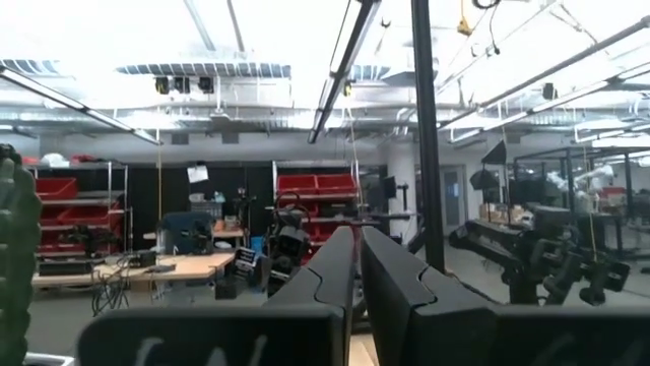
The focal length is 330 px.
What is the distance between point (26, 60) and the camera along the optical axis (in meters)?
3.73

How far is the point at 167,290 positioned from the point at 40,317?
5.537ft

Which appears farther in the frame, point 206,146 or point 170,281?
point 206,146

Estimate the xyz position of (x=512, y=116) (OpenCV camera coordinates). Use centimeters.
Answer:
(292.6, -110.4, 516.7)

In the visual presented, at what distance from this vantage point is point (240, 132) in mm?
5399

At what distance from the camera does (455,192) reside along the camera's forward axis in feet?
17.12

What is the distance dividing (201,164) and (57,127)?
216.9 cm

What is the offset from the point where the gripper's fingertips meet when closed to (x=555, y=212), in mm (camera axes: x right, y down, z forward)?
(502, 41, 624)

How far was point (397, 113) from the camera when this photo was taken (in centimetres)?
526.0

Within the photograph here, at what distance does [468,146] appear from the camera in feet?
17.35

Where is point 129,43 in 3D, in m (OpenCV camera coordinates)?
(-2.241, -1.616, 3.680)

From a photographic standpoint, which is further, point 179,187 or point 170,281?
point 179,187

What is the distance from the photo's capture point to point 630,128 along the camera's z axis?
4815mm

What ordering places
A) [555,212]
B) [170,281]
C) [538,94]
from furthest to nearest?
[538,94] → [170,281] → [555,212]

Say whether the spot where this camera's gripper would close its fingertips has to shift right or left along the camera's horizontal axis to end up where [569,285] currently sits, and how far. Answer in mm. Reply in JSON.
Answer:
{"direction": "right", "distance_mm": 486}

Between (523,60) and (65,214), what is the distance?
20.503 ft

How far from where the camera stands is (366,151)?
213.04 inches

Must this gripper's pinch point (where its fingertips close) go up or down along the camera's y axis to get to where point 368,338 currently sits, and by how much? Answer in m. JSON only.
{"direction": "down", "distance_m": 0.329}

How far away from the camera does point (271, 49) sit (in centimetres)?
386.7

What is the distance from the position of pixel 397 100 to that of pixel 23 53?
4.63 meters

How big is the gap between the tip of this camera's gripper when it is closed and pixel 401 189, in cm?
505.4

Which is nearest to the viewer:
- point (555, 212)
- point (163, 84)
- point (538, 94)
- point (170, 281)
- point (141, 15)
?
point (555, 212)

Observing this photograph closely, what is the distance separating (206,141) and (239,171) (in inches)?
29.35

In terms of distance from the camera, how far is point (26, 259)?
1.096ft

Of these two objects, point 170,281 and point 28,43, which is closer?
point 170,281

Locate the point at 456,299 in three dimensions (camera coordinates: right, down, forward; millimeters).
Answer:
(24, 21, 61)

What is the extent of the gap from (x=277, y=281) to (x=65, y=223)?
15.024 ft
